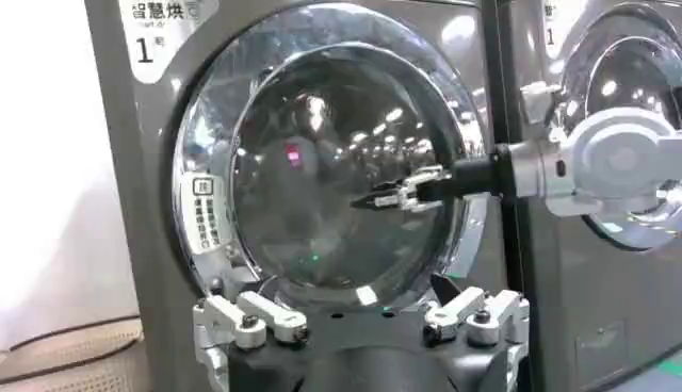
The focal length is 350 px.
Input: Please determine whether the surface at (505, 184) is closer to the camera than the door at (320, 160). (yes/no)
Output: Yes
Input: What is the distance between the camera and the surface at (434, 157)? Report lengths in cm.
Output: Approx. 63.3 centimeters
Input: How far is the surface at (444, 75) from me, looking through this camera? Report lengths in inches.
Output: Approx. 22.9 inches
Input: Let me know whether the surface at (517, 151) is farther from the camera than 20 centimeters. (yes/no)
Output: Yes
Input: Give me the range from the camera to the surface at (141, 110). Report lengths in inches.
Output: Approx. 18.3 inches
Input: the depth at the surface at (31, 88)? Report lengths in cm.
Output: Approx. 109.5 centimeters
